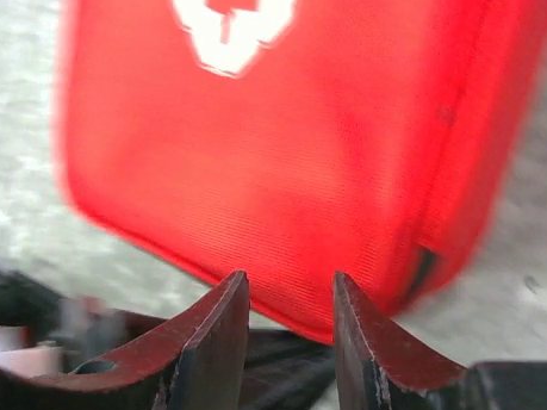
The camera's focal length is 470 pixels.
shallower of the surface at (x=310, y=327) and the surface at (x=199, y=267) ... the surface at (x=310, y=327)
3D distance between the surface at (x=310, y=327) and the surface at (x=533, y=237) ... 121 millimetres
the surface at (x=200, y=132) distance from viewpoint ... 223 millimetres
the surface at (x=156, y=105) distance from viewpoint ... 237 millimetres
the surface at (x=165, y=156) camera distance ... 236 millimetres
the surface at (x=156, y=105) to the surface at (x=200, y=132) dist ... 31 millimetres
